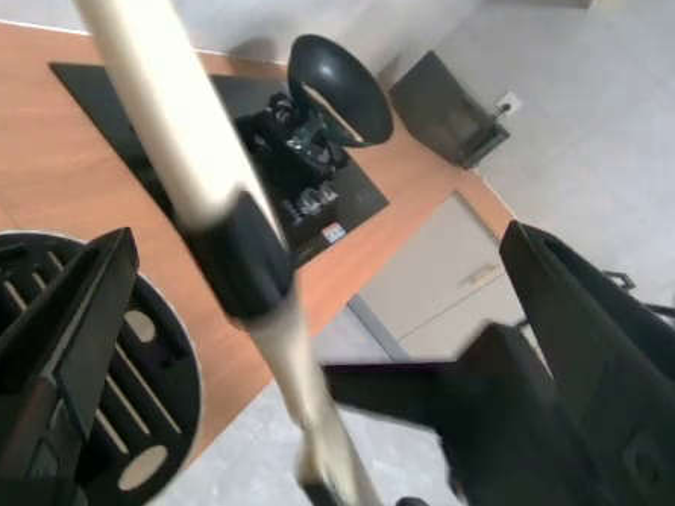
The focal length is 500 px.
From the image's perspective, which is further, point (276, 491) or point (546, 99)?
point (546, 99)

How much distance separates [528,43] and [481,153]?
47.3 centimetres

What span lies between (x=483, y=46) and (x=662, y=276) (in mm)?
1217

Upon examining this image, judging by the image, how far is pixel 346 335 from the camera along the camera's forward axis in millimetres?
2247

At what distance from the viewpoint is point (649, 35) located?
1986 millimetres

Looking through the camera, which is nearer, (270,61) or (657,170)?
(270,61)

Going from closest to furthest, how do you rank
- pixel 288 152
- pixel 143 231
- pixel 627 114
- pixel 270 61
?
1. pixel 143 231
2. pixel 288 152
3. pixel 270 61
4. pixel 627 114

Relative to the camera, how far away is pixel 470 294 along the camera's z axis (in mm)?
2165

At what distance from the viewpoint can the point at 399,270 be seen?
88.85 inches

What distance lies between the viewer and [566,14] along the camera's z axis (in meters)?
2.060

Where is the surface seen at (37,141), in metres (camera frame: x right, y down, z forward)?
(-0.348, -0.130, 0.539)

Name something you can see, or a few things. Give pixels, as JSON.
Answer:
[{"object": "black band", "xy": [241, 258]}]

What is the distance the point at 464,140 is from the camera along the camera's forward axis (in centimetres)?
208.3

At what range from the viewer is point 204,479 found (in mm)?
1302

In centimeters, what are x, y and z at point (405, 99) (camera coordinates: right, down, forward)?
(26.4, -61.5, 202.0)

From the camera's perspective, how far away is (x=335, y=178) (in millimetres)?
1084

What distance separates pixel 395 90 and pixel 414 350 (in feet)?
3.797

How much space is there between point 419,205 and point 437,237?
2.314ft
